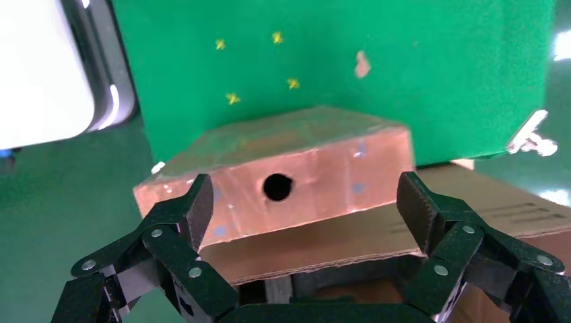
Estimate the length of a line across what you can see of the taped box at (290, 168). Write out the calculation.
Actual span ≈ 17.3 cm
Endpoints: (138, 203), (410, 142)
Span in the image = √((410 - 138)² + (203 - 142)²) = 279 px
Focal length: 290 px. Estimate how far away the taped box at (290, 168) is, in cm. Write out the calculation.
Distance from the camera = focal length · actual span / span in the image = 290 · 17.3 / 279 = 18.0 cm
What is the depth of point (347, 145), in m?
0.180
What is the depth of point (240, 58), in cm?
38.1
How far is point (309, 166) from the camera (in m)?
0.182
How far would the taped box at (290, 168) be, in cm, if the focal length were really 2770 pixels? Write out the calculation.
Distance from the camera = focal length · actual span / span in the image = 2770 · 17.3 / 279 = 171.8 cm
